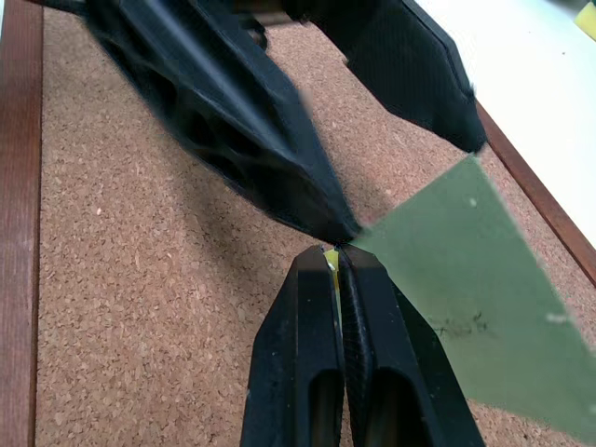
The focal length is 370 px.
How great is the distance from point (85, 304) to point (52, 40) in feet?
0.528

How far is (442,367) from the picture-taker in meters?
0.061

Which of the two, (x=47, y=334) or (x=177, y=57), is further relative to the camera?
(x=47, y=334)

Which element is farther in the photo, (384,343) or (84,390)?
(84,390)

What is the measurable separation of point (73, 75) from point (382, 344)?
20.9 cm

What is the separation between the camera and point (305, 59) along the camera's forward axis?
0.818ft

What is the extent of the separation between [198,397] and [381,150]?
0.534 ft

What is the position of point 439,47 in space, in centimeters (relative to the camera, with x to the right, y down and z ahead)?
(4.4, -5.3, 10.9)

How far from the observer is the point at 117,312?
134mm

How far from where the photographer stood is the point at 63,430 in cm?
11.2

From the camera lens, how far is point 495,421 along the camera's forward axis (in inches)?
5.59

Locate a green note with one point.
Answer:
(466, 280)

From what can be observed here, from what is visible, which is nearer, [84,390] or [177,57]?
[177,57]

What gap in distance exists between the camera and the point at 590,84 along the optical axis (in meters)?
0.363

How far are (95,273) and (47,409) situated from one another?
1.85 inches

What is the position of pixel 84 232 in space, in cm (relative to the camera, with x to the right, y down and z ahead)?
(-8.4, 0.4, 14.7)

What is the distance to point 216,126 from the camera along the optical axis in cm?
8.0

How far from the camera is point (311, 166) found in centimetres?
8.1
